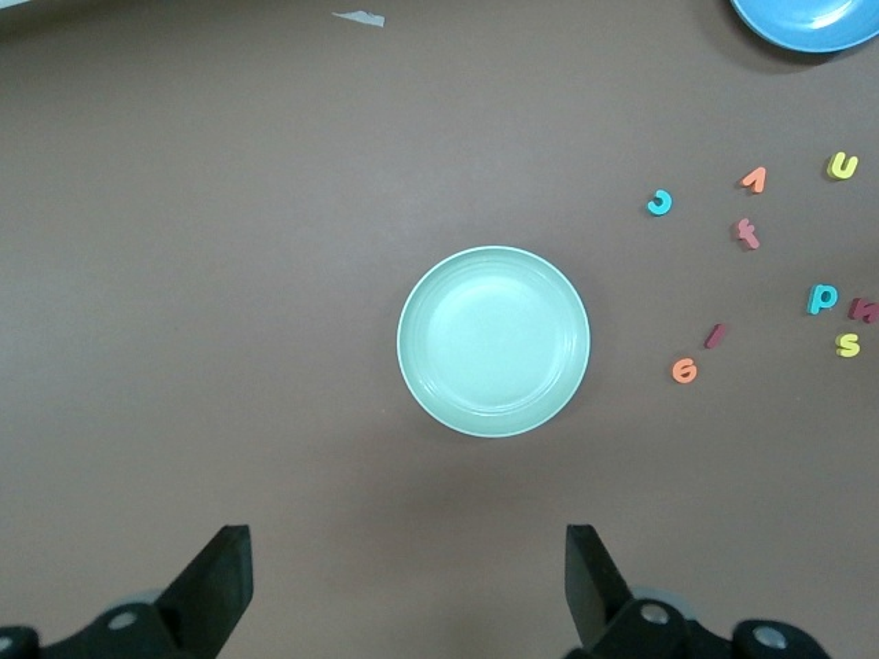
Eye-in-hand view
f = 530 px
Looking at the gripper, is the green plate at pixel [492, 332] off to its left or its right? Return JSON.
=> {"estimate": "right"}
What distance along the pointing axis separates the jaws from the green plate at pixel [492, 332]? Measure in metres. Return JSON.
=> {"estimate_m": 0.402}
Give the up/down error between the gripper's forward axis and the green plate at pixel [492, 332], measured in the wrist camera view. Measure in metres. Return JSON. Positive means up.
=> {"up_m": 0.030}
